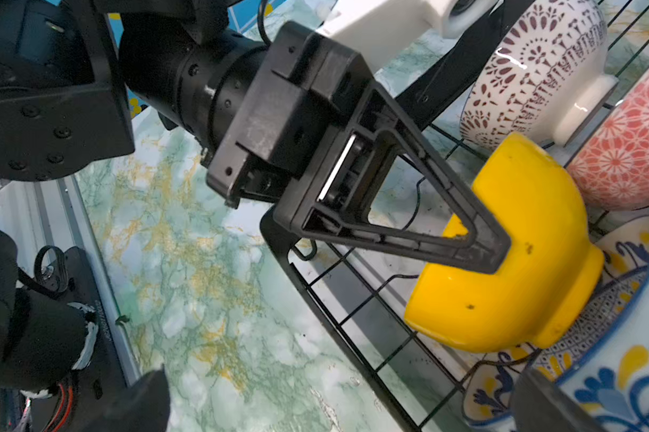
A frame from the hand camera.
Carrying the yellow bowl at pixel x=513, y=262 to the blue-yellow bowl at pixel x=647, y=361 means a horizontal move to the right in the frame.
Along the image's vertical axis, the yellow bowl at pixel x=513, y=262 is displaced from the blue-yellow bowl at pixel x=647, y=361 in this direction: up.
